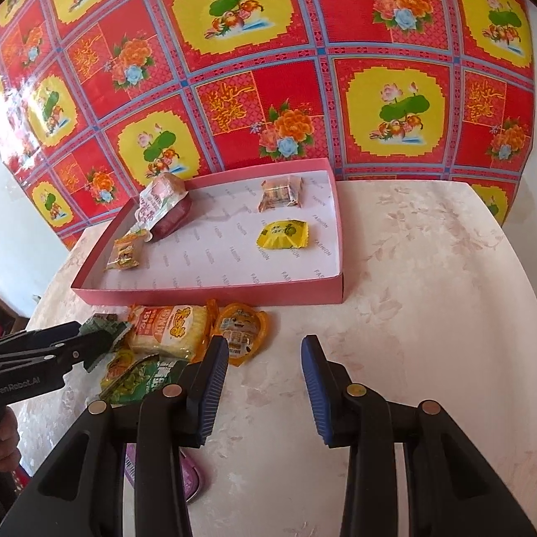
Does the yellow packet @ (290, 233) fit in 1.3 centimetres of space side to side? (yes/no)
No
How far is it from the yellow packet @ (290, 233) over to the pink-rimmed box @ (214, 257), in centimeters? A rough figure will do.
8 centimetres
